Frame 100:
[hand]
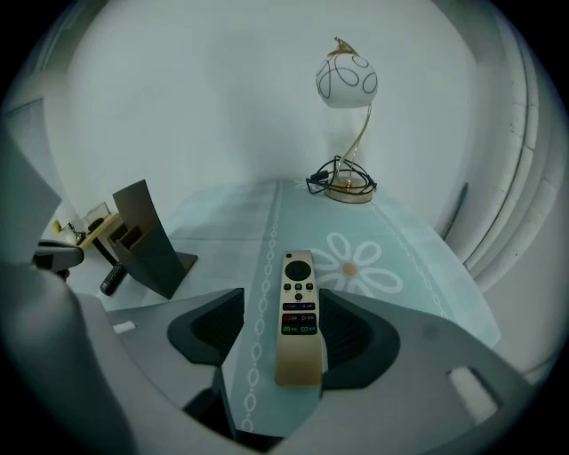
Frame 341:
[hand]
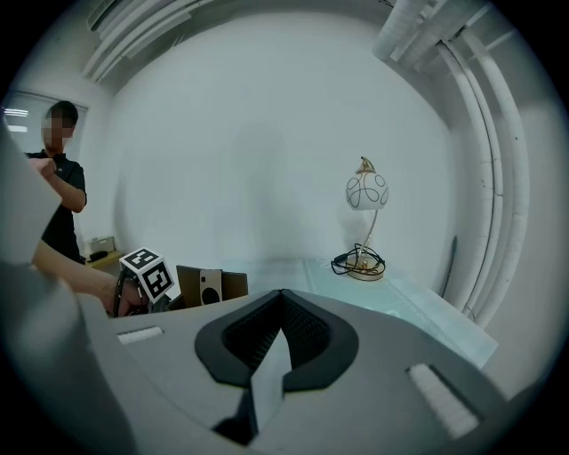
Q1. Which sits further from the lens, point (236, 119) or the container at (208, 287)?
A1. point (236, 119)

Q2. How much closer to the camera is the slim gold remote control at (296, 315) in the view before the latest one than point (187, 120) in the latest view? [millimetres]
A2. 415 millimeters

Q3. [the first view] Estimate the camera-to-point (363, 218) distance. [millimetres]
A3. around 281 millimeters

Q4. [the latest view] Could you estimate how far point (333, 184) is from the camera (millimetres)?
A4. around 565 millimeters

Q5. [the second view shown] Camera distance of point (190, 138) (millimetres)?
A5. around 557 millimeters

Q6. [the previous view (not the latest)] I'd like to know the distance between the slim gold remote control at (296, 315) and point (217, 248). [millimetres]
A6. around 196 millimeters

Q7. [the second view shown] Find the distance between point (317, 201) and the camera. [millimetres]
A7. around 582 millimeters

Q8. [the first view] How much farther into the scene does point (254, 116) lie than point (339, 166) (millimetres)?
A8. around 86 millimeters

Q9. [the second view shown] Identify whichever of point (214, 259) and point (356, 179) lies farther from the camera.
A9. point (214, 259)

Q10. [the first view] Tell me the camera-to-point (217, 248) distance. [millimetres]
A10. around 247 millimeters

